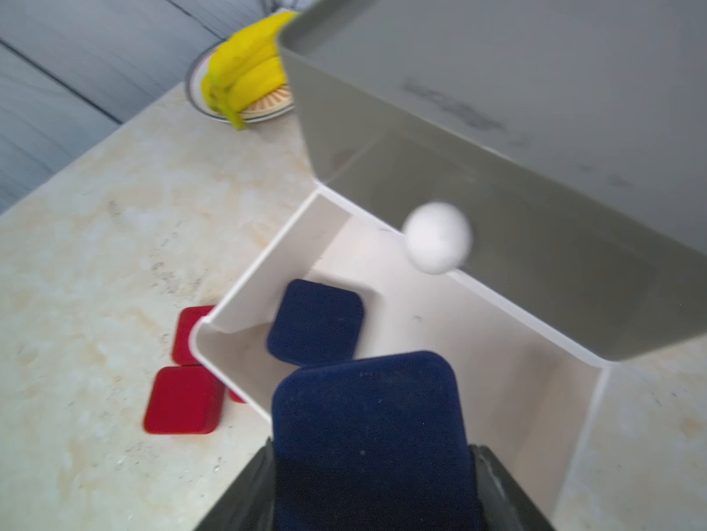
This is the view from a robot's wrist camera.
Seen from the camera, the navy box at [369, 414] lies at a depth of 8.9 cm.
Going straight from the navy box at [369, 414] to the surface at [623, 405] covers 27.1 cm.
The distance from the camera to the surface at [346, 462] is 8.7 cm.
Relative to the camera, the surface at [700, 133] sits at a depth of 9.5 cm.
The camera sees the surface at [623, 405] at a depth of 22.8 cm.
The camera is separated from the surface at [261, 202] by 39.2 cm.
